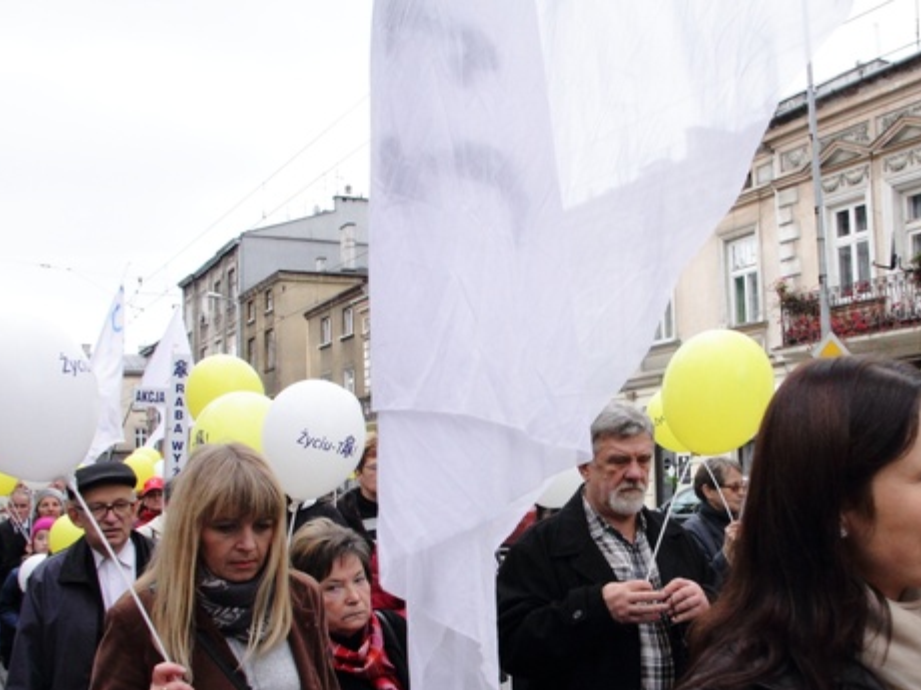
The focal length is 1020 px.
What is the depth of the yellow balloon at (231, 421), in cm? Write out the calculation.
Edges: (194, 421), (264, 421)
True size ≈ 34.2 cm
Size in the image = 264 - 194 = 70 px
Distance from the camera = focal length · true size / size in the image = 1020 · 34.2 / 70 = 498.3 cm
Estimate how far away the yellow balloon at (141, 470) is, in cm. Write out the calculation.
Edges: (127, 456), (143, 489)
True size ≈ 32.0 cm
Size in the image = √((143 - 127)² + (489 - 456)²) = 37 px
Distance from the camera = focal length · true size / size in the image = 1020 · 32.0 / 37 = 882.2 cm
